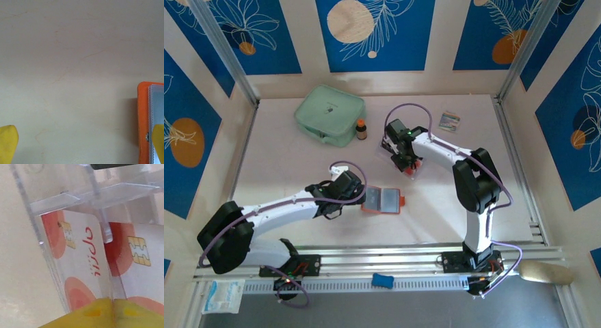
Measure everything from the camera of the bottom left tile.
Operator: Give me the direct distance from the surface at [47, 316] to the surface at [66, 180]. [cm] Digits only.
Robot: 7.7
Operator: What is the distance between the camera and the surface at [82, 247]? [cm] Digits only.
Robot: 10.8
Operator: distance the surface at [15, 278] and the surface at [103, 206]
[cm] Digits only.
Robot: 6.9
